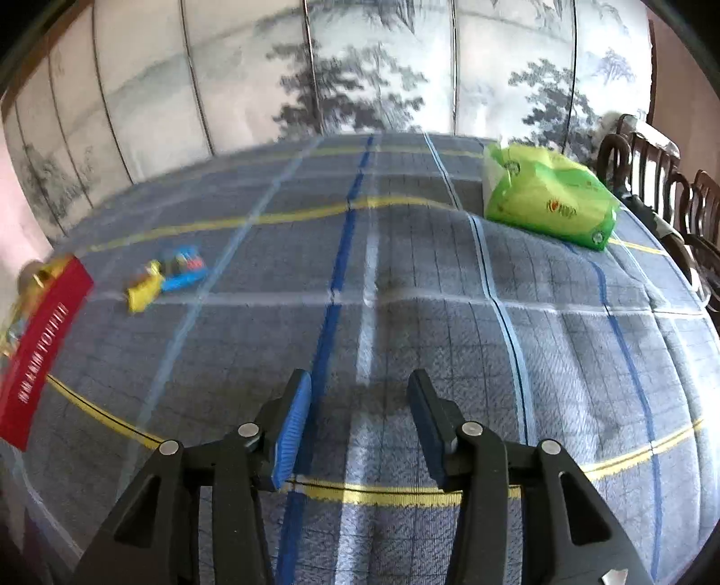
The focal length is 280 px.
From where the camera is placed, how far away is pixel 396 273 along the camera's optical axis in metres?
0.181

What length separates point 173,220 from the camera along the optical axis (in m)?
0.291

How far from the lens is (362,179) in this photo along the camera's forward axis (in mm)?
298

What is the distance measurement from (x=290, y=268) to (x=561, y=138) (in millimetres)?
1214

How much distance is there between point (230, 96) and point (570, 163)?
1091mm

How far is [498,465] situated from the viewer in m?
0.057

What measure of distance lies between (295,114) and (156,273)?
2.928 ft

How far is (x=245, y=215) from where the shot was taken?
26.5 centimetres

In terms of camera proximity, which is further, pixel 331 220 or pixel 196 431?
pixel 331 220

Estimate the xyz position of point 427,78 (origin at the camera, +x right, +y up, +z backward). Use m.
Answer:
(0.239, 0.785, -0.696)

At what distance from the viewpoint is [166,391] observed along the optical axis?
13.3 cm

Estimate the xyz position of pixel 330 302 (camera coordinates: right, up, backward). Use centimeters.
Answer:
(-1.7, 0.2, -17.0)

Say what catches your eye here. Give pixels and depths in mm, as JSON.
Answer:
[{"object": "green plastic-wrapped pack", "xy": [548, 198], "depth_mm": 180}]

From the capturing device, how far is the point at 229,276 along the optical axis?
19.8cm

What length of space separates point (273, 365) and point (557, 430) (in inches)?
6.00

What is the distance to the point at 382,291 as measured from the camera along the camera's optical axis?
0.560ft

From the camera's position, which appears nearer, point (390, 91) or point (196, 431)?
point (196, 431)
